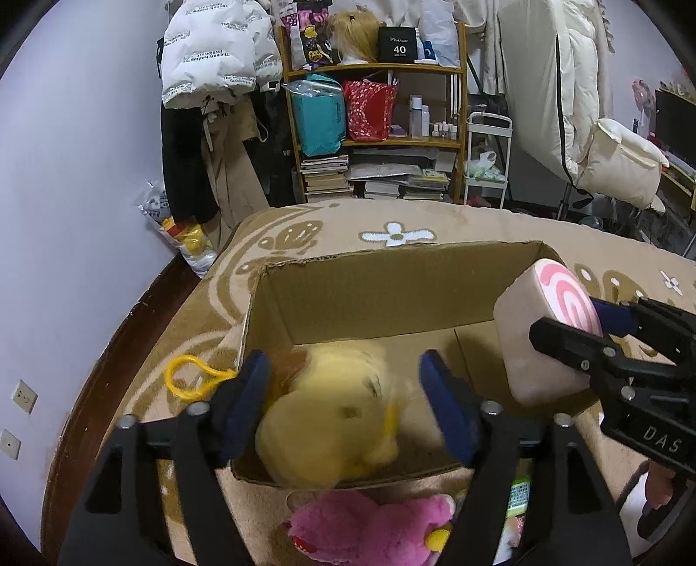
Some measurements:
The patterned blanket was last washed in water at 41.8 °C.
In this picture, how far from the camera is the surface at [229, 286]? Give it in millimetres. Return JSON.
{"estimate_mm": 370}
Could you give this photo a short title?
Gripper packing toys on a bed
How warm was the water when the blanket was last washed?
41.8 °C
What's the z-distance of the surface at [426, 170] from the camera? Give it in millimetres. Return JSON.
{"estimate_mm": 1060}
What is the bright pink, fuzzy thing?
It looks like a pink plush toy.
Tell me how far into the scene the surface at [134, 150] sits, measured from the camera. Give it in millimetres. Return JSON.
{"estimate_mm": 716}
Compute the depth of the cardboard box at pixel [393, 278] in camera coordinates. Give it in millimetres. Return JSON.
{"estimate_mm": 206}
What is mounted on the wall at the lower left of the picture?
Two electrical outlets
